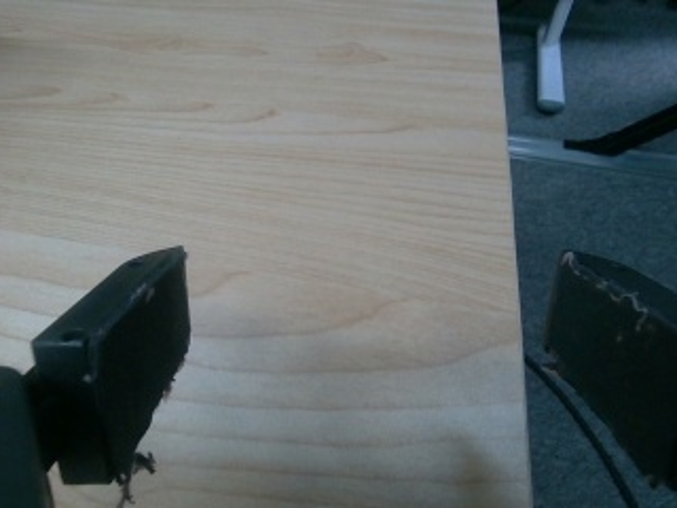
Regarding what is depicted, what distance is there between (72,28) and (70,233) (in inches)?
7.37

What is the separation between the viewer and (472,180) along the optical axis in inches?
7.48

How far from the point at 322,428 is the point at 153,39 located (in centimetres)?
25.3

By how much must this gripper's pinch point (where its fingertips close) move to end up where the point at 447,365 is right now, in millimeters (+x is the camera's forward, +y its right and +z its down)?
(23, 27, 26)

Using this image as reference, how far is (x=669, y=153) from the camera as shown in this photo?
1226mm

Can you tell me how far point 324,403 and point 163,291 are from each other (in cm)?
6.3

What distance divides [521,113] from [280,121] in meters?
1.317

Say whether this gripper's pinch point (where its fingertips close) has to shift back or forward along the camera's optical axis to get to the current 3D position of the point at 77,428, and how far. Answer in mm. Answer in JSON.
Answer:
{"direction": "back", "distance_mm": 49}

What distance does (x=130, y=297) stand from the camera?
7.3 centimetres

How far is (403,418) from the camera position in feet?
0.411

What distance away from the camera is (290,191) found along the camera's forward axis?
0.184 metres

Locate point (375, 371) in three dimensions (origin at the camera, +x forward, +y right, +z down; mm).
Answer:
(134, 11, 34)

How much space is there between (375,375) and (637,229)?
1126 mm

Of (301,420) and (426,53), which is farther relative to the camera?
(426,53)

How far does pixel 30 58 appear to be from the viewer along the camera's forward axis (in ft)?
0.837

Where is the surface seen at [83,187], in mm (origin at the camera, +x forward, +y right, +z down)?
(184, -105, -27)

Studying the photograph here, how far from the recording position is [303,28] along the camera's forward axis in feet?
0.923

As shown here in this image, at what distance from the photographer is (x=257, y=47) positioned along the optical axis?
265 millimetres

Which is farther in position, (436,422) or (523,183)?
(523,183)

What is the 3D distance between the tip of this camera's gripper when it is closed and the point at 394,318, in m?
0.038

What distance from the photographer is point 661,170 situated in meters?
1.183

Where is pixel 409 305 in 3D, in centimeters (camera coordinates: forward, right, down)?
(14.9, 2.3, 1.7)

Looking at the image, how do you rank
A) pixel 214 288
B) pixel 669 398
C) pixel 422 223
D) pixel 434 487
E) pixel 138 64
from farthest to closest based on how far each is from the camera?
1. pixel 138 64
2. pixel 422 223
3. pixel 214 288
4. pixel 434 487
5. pixel 669 398

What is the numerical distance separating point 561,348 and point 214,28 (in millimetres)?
274

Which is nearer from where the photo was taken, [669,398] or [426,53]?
[669,398]

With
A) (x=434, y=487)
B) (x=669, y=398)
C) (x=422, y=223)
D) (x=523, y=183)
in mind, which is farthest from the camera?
(x=523, y=183)

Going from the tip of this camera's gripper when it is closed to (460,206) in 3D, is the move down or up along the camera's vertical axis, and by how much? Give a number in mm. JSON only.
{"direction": "up", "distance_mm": 25}
